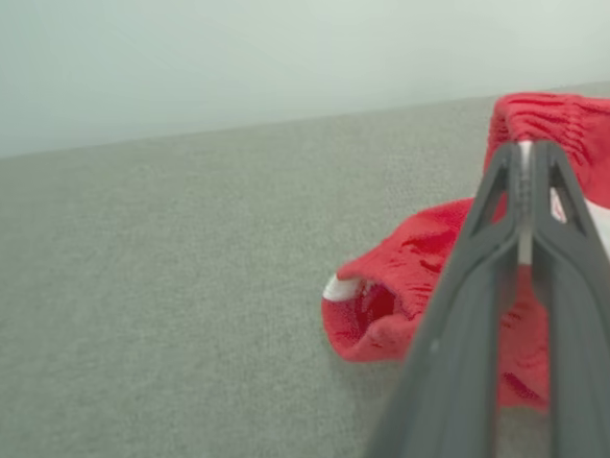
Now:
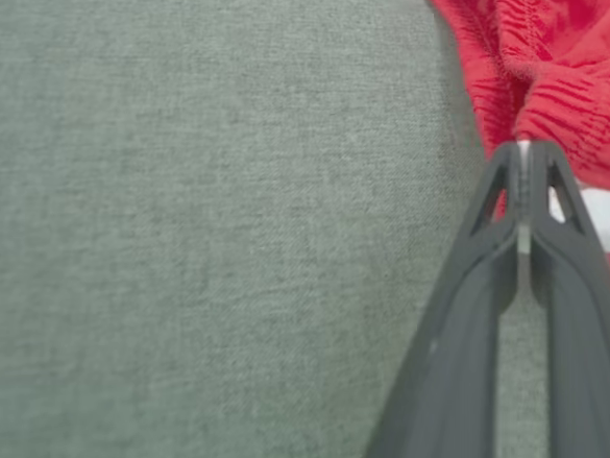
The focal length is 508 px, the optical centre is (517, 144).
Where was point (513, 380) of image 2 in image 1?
out of view
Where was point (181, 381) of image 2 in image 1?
out of view
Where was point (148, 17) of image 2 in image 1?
[216, 412]
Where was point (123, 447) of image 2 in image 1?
out of view
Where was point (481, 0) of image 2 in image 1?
hidden
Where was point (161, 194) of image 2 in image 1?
out of view
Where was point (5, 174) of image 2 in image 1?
out of view
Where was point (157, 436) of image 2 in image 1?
out of view
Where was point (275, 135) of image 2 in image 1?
out of view
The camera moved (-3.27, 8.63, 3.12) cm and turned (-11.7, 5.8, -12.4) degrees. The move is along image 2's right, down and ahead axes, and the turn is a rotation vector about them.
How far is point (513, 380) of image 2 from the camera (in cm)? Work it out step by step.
Same point in image 1: out of view, so can't triangulate
Depth ≈ 15.0 cm
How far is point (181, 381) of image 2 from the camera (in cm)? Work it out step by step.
Same point in image 1: out of view, so can't triangulate
Depth ≈ 12.5 cm
